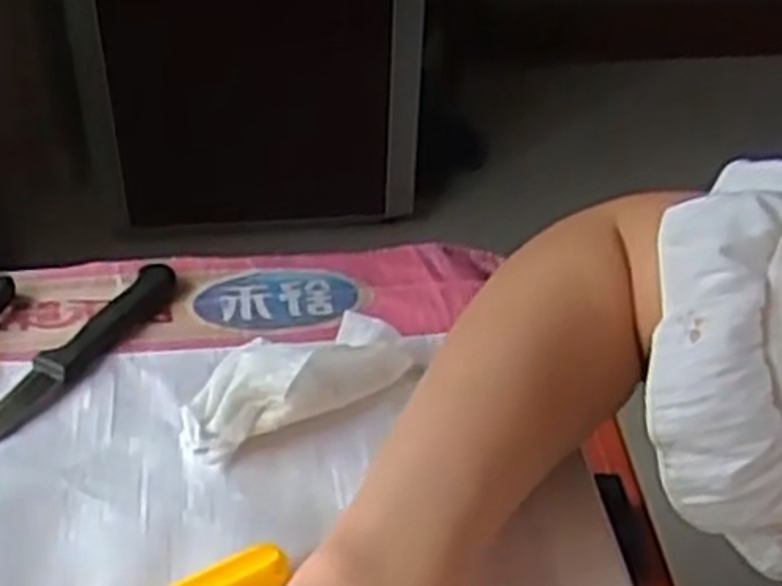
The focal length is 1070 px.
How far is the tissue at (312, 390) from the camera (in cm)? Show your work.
Opposite edges: (181, 444), (409, 339)
Physical size ≈ 11.2 cm
Size in the image = √((409 − 181)² + (444 − 339)²) = 251 px
Depth = focal length × physical size / size in the image = 1070 × 11.2 / 251 = 47.7 cm
